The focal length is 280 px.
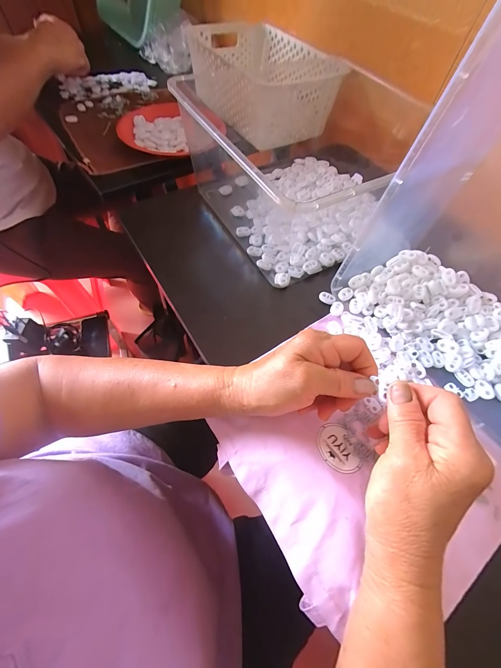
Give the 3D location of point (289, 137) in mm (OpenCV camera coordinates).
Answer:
(79, -401, 572)

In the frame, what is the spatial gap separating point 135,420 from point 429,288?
0.388m

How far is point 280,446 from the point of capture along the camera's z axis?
267 millimetres

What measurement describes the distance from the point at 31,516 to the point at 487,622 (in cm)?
35.9

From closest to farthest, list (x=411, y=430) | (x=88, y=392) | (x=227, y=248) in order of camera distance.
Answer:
(x=411, y=430) < (x=88, y=392) < (x=227, y=248)

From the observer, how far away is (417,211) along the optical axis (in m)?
0.333

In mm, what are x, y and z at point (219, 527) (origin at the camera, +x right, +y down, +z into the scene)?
(-44, 274, 398)

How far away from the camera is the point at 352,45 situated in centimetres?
49.3

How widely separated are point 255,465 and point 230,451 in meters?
0.030

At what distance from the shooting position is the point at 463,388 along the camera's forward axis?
0.312 m

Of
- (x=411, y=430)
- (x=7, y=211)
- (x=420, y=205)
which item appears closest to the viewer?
(x=411, y=430)

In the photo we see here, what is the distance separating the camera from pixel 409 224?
34.5 centimetres

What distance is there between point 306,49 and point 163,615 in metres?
0.918

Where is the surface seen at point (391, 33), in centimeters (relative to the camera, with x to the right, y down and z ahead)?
(22.8, -48.6, 45.4)

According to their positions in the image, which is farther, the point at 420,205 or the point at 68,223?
the point at 68,223

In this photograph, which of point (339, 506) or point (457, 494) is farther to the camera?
point (339, 506)

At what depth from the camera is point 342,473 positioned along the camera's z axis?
25.6 cm

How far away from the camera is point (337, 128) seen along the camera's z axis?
24.40 inches

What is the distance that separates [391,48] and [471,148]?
33.6cm

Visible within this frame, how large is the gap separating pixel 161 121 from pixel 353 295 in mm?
504

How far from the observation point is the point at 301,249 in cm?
40.5

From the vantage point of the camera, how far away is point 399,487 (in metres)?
0.179
